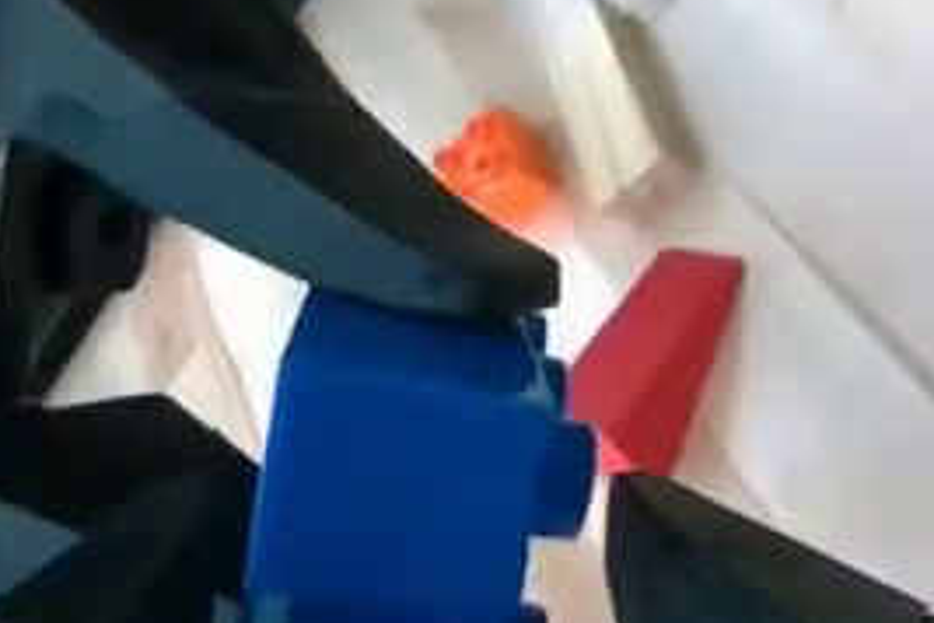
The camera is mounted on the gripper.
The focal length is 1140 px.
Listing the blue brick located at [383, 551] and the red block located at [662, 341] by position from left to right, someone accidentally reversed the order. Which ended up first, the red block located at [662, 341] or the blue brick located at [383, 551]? the red block
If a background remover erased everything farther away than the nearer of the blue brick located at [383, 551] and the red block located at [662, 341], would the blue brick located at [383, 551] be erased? no
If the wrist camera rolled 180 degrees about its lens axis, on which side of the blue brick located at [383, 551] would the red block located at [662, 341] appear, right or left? left
